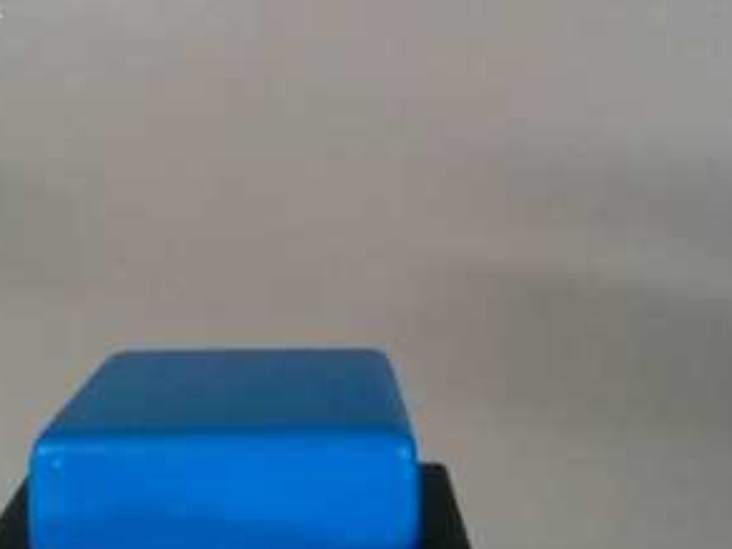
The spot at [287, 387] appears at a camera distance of 15 cm.
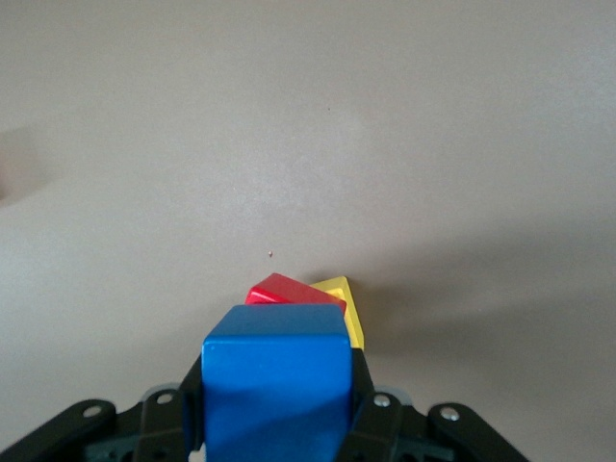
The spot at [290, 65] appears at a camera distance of 27 cm.
